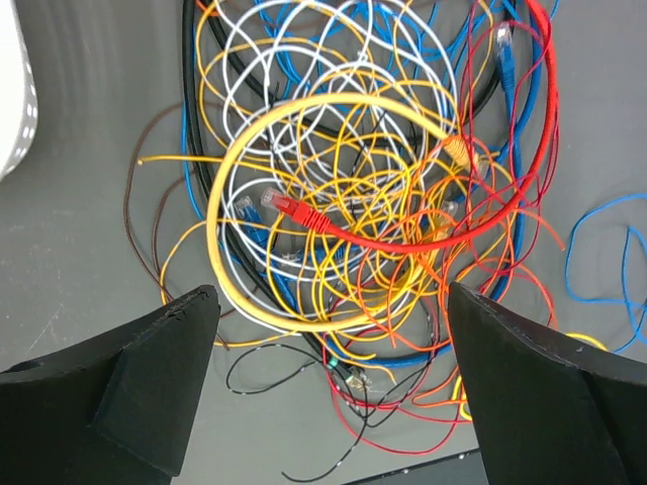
[INFO] forward reach from fingertips to the plug @ 294,207 (inches): 4
[INFO] side shift to align with the plug @ 294,207 (inches; count right as positive): -1
